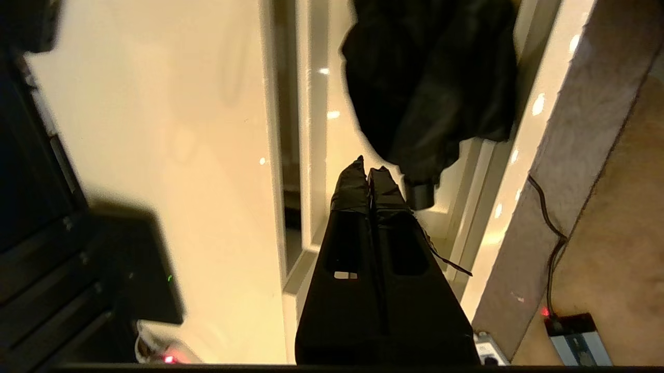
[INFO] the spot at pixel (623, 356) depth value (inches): 31
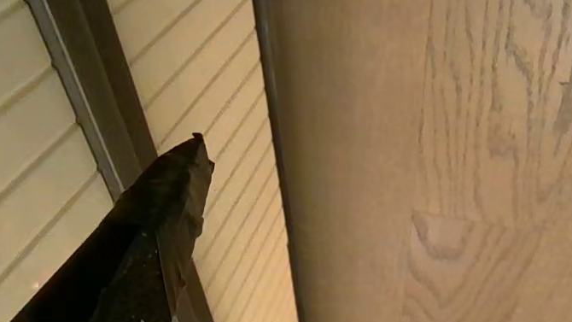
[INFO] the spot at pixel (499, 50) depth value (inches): 16
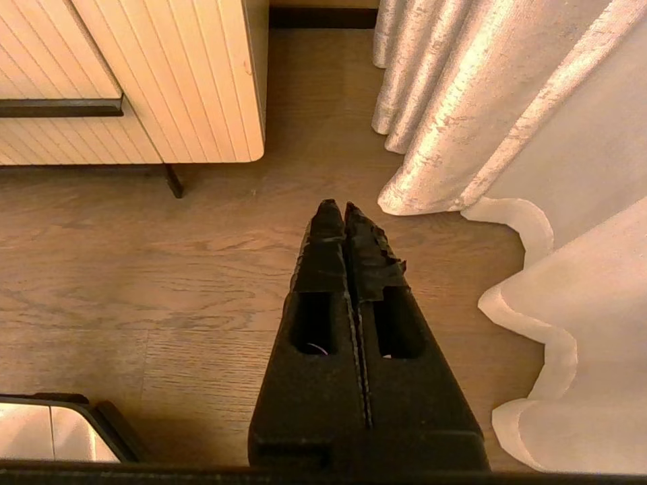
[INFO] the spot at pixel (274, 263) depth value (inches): 33
